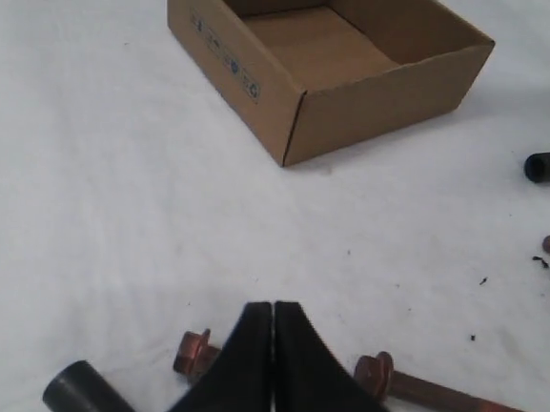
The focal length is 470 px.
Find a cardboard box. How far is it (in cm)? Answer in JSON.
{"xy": [321, 76], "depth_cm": 32.1}
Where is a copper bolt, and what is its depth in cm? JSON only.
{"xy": [376, 377], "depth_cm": 17.6}
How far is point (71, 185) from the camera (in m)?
0.22
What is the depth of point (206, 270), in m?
0.21
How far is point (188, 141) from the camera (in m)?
0.26
